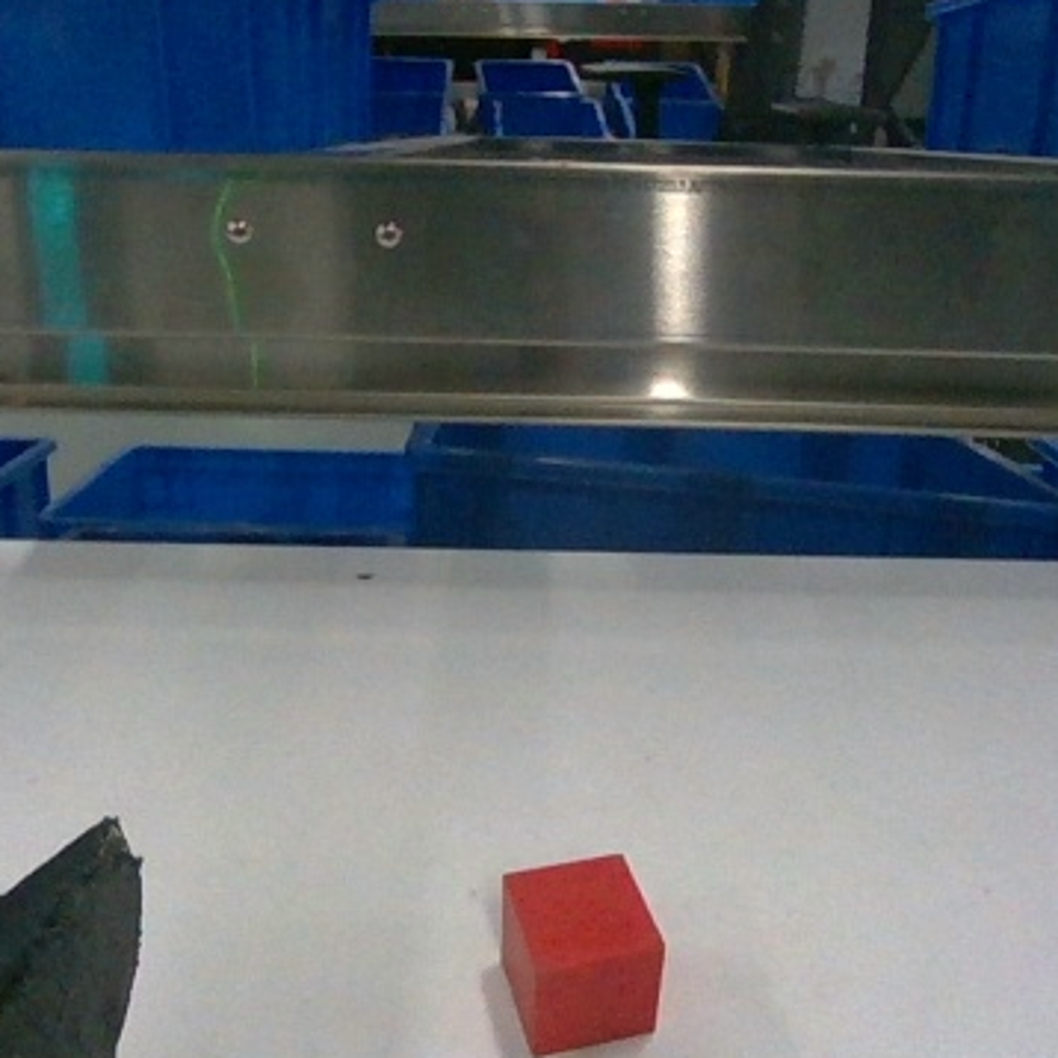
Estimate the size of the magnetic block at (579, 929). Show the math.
Physical size ≈ 4.8 cm
Opposite edges: (567, 864), (600, 1045)
Apparent size = √((600 - 567)² + (1045 - 864)²) = 184 px
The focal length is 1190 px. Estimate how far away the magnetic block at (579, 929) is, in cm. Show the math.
Distance from the camera = focal length · physical size / apparent size = 1190 · 4.8 / 184 = 31.0 cm
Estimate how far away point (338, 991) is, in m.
0.330
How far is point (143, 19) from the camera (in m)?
0.873
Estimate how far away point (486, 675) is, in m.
0.467
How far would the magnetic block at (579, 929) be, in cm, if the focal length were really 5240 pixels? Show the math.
Distance from the camera = focal length · physical size / apparent size = 5240 · 4.8 / 184 = 136.7 cm
